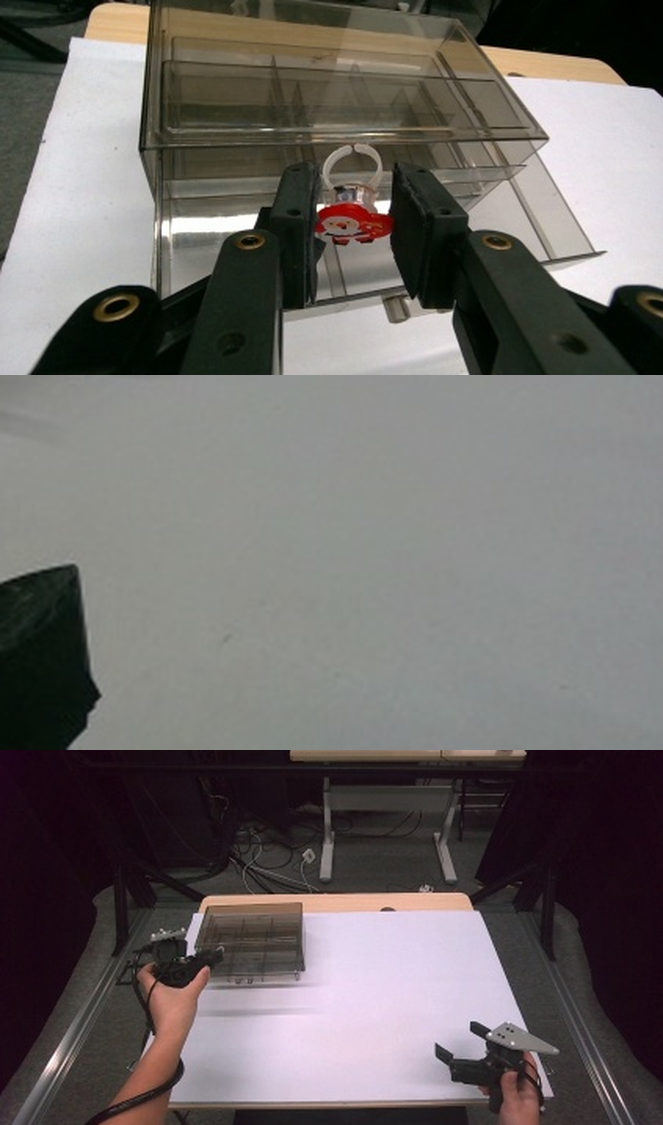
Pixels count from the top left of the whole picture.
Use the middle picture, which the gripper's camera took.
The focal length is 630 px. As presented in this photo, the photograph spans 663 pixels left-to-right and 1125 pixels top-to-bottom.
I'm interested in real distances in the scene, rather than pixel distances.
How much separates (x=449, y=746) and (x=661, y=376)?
21.6 cm

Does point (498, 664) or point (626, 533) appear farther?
point (626, 533)

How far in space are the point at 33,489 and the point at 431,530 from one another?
18.5 centimetres

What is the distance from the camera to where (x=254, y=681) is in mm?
199

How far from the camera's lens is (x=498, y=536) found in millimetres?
230

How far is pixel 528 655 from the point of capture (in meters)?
0.19

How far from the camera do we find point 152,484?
0.28 meters

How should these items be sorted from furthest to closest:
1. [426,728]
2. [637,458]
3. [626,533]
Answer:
[637,458] > [626,533] > [426,728]

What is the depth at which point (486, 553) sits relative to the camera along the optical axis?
0.23 meters

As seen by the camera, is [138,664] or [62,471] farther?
[62,471]

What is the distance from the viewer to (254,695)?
195 millimetres

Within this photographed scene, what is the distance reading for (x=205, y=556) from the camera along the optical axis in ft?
0.80

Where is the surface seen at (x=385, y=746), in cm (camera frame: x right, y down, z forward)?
(1.5, 5.1, 17.8)

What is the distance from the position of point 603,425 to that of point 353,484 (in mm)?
111

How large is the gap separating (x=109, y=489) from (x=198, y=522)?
5.4 centimetres

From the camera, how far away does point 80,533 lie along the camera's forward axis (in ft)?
0.86

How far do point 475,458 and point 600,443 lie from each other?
5.1cm

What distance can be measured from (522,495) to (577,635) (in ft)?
0.23

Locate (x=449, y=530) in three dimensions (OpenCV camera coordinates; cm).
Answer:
(4.4, -1.2, 23.6)

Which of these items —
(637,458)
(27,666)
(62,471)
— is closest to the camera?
(27,666)

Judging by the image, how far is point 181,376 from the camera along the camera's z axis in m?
0.35

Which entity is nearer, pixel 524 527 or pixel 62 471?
pixel 524 527

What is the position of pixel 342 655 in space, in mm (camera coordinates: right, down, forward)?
(3, 30, 202)
